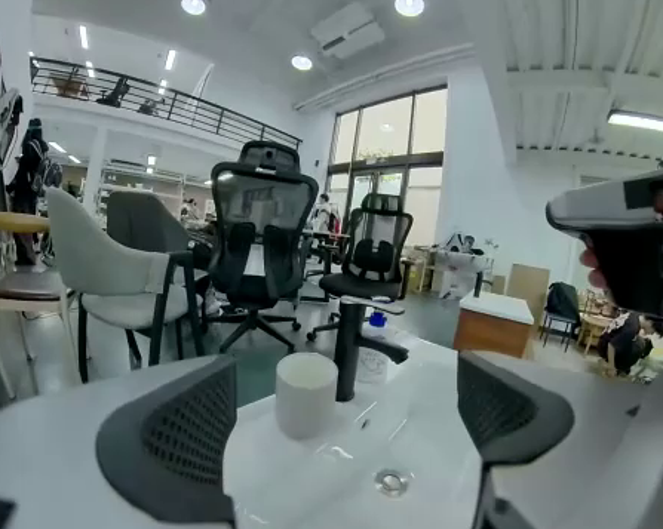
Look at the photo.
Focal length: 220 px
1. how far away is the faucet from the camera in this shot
0.35 m
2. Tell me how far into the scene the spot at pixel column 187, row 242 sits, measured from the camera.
0.90 m
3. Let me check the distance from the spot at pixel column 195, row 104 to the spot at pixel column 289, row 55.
2.82 m
